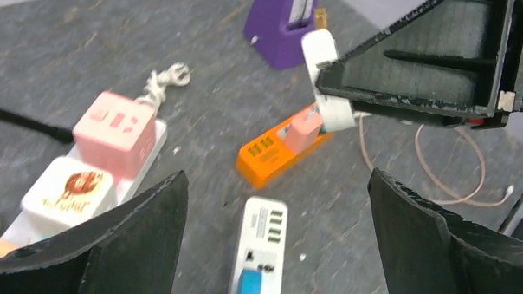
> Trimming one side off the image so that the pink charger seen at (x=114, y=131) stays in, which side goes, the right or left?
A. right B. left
A. right
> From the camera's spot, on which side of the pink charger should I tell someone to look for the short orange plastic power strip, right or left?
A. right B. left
A. right
